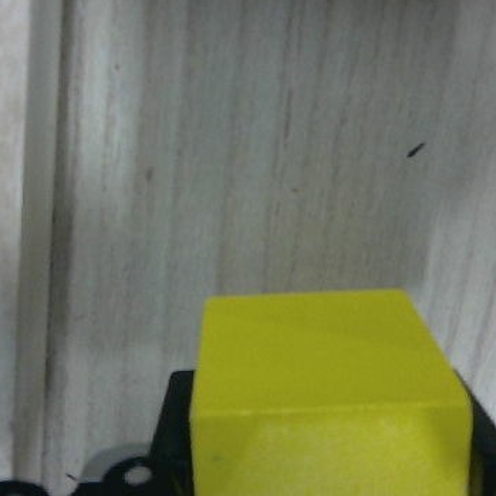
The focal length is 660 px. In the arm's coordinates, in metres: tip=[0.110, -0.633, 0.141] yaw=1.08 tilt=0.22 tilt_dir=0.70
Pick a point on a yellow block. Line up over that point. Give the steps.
Yellow block: pixel (330, 400)
Spot straight below the gripper: (290, 361)
Gap right in the image ≈ -0.007 m (measured parallel to the ground, though from here the point appears right of the landing spot)
Gap up in the image ≈ 0.022 m (measured parallel to the ground, though from here the point appears below the landing spot)
Image right, in the arm's axes = (cos(yaw), sin(yaw)) = (cos(1.08), sin(1.08)) = (0.471, 0.882)
Image up, in the arm's axes = (-sin(yaw), cos(yaw)) = (-0.882, 0.471)
Move = gap right × image right + gap up × image up = -0.007 × (0.471, 0.882) + 0.022 × (-0.882, 0.471) = (-0.023, 0.004) m
New position = tip + move = (0.110, -0.633) + (-0.023, 0.004) = (0.087, -0.629) m
Length of the move = √((-0.023)² + 0.004²) = 0.023 m
Already lined up (within 0.02 m)? 0.023 ≥ 0.02, so no
